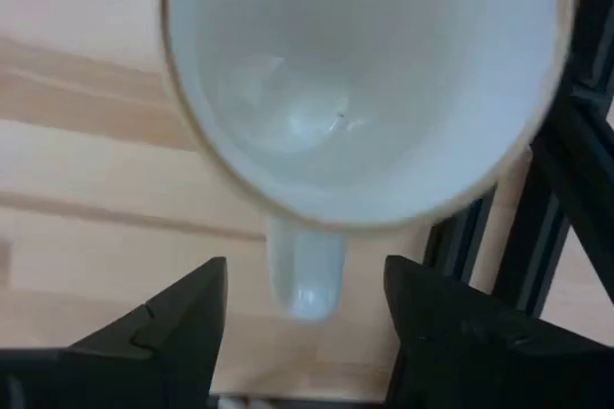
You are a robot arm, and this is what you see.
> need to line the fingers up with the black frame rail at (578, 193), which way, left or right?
right
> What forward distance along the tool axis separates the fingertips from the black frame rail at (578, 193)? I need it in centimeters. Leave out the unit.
3.8
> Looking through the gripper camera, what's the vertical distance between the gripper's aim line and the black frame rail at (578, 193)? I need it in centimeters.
1.0 up
